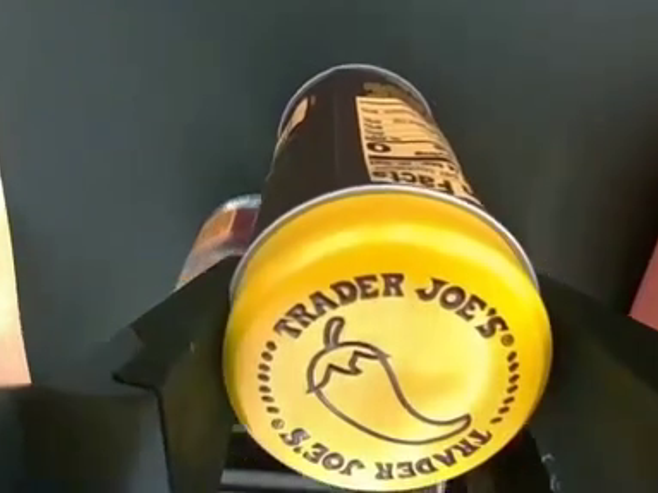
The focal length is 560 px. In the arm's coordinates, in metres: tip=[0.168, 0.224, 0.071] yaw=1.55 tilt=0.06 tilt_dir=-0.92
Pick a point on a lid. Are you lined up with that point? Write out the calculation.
Lid: at (382, 332)
Where the gripper would land: (387, 280)
Gap right in the picture ≈ -0.002 m
Gap up in the picture ≈ 0.012 m (measured in the arm's xy plane; from this camera angle, the point appears below the landing spot)
Picture right, in the arm's axes = (cos(yaw), sin(yaw)) = (cos(1.55), sin(1.55)) = (0.021, 1.000)
Picture up, in the arm's axes = (-sin(yaw), cos(yaw)) = (-1.000, 0.021)
Move = gap right × picture right + gap up × picture up = -0.002 × (0.021, 1.000) + 0.012 × (-1.000, 0.021) = (-0.012, -0.002) m
Goal = tip + move = (0.168, 0.224) + (-0.012, -0.002) = (0.156, 0.222) m
Distance to move = √((-0.012)² + (-0.002)²) = 0.012 m
Lined up (within 0.02 m)? 0.012 < 0.02, so yes
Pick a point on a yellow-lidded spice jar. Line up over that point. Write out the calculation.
Yellow-lidded spice jar: at (373, 244)
Where the gripper would land: (387, 280)
Gap right in the picture ≈ -0.004 m
Gap up in the picture ≈ 0.025 m
Picture right, in the arm's axes = (cos(yaw), sin(yaw)) = (cos(1.55), sin(1.55)) = (0.021, 1.000)
Picture up, in the arm's axes = (-sin(yaw), cos(yaw)) = (-1.000, 0.021)
Move = gap right × picture right + gap up × picture up = -0.004 × (0.021, 1.000) + 0.025 × (-1.000, 0.021) = (-0.025, -0.003) m
Goal = tip + move = (0.168, 0.224) + (-0.025, -0.003) = (0.143, 0.221) m
Distance to move = √((-0.025)² + (-0.003)²) = 0.025 m
Lined up to begin with (within 0.02 m)? 0.025 ≥ 0.02, so no
